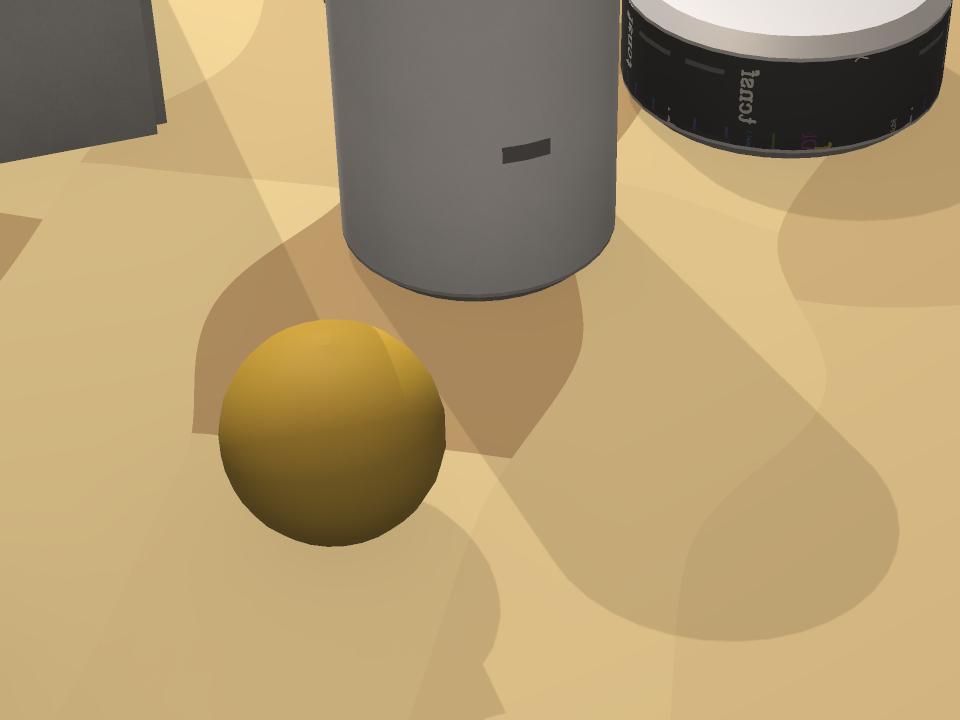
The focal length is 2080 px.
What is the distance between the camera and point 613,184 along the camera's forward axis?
1.600 feet

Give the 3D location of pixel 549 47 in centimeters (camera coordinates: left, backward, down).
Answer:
(-1.5, -44.3, -6.6)

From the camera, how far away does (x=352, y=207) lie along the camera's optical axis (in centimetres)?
48.2

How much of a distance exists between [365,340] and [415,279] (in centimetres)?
8.0

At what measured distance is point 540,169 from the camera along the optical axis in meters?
0.460

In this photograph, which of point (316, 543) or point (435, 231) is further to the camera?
point (435, 231)

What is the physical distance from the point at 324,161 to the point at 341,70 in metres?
0.074

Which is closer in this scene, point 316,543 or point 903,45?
point 316,543

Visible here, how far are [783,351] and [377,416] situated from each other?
0.115m

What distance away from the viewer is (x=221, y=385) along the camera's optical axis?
460 millimetres

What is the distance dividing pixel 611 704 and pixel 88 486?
12.3 centimetres

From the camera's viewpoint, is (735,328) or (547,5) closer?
(547,5)

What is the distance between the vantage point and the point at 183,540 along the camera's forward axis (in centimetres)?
42.0

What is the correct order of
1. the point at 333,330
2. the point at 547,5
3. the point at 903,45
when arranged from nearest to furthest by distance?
the point at 333,330 < the point at 547,5 < the point at 903,45

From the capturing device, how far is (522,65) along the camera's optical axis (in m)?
0.442

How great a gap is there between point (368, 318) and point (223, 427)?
8.3cm

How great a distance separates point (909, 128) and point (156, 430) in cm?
21.6

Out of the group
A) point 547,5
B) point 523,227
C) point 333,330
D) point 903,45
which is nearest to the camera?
point 333,330

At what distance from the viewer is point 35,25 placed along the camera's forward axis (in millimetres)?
517

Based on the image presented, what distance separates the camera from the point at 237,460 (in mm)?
397

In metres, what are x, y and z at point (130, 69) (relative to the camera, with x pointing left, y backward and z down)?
(0.089, -0.532, -0.074)

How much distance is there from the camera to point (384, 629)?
39.8cm

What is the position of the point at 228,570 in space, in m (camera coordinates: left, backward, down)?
(0.050, -0.412, 0.042)
